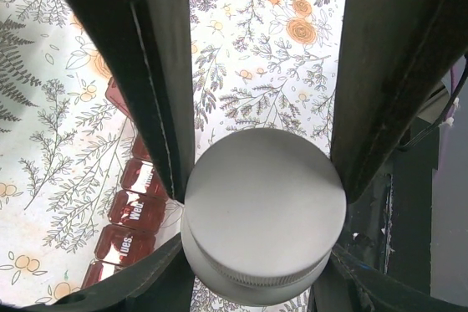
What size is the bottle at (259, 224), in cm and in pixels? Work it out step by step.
Physical span: about 5.5 cm
Edge pixels: (240, 304), (283, 131)
Span in the image = sqrt((283 - 240)^2 + (304 - 131)^2) = 178 px
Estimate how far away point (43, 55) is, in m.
0.295
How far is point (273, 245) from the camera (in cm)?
7.7
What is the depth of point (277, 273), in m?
0.076
